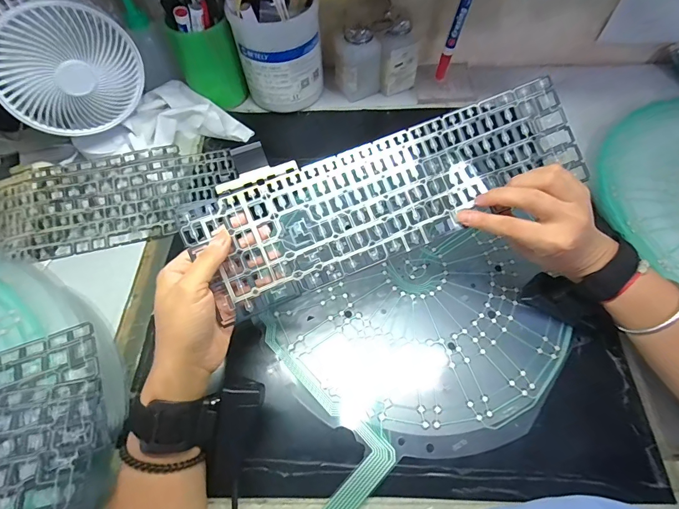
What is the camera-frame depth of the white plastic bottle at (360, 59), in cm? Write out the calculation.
Edge pixels: (356, 25), (358, 100)
Real size across the line of sight ≈ 10.8 cm
Size in pixels = √((358 − 356)² + (100 − 25)²) = 75 px
Focal length ≈ 370 px
Depth = focal length × real size / size in pixels = 370 × 10.8 / 75 = 53.3 cm
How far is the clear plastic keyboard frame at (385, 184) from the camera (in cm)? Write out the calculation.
Edge pixels: (190, 253), (560, 103)
Real size across the line of sight ≈ 36.0 cm
Size in pixels = √((560 − 190)² + (253 − 103)²) = 399 px
Depth = focal length × real size / size in pixels = 370 × 36.0 / 399 = 33.4 cm
